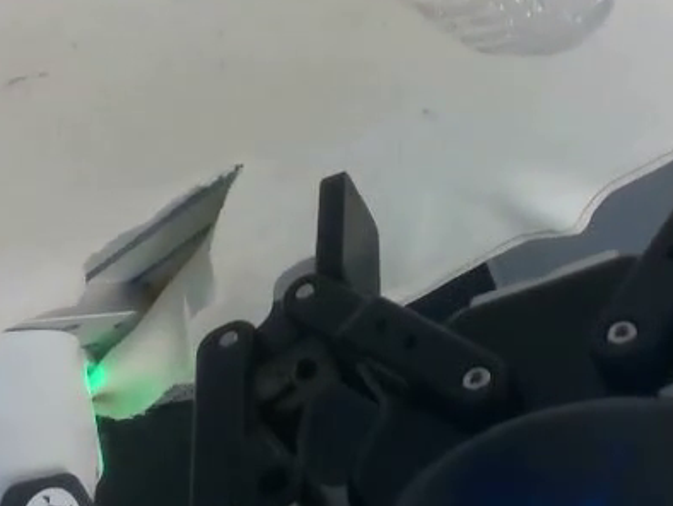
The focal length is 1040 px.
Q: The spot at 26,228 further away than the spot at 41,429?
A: No.
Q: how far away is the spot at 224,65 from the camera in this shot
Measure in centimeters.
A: Roughly 43.1 centimeters.
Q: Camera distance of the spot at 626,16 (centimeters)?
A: Roughly 51.8 centimeters.
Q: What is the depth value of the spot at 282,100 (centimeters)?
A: Roughly 47.9 centimeters.
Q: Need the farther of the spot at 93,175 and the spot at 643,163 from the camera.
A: The spot at 643,163.
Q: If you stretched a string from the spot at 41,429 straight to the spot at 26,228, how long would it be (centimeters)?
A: Roughly 14.7 centimeters.
